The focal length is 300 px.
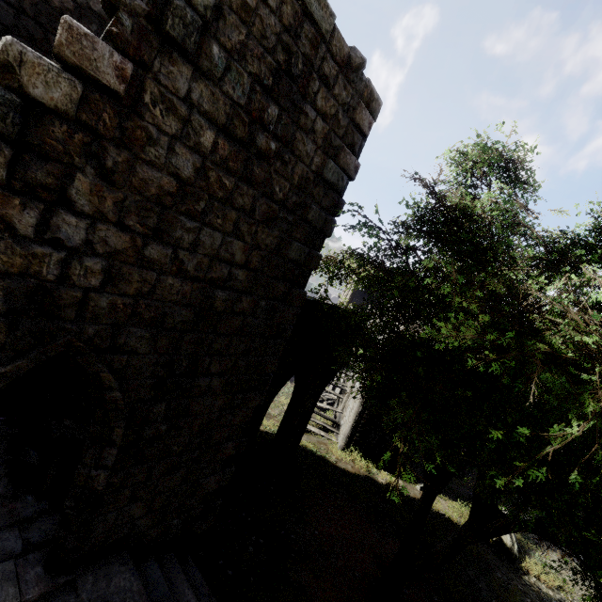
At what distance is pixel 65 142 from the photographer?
2.98m

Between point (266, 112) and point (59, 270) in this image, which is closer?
point (59, 270)

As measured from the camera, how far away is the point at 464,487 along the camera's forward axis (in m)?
16.2

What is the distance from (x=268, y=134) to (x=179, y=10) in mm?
1700

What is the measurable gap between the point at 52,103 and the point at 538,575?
1793 centimetres

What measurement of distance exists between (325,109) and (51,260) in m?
4.68

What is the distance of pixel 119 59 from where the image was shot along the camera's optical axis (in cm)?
301

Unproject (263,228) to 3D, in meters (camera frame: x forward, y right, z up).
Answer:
(5.18, -0.64, 1.25)

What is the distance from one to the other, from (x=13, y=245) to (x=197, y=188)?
81.2 inches

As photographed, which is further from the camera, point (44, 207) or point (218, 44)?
point (218, 44)

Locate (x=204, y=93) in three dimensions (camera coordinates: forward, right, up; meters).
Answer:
(3.73, -1.19, 2.57)

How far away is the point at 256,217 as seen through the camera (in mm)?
4980

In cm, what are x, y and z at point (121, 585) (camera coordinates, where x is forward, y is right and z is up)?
(499, -297, -472)

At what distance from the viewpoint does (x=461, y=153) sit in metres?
6.75

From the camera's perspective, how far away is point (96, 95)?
302cm

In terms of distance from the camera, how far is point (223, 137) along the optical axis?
4.10m

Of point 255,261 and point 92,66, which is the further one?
point 255,261

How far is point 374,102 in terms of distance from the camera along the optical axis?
6.05m

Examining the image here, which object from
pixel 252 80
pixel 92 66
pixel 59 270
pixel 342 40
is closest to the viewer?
pixel 92 66

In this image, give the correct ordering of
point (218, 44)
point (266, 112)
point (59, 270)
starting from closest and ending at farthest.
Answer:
point (59, 270)
point (218, 44)
point (266, 112)

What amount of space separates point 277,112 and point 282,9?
46.4 inches

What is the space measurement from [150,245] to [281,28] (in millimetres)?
3455

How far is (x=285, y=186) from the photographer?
519cm
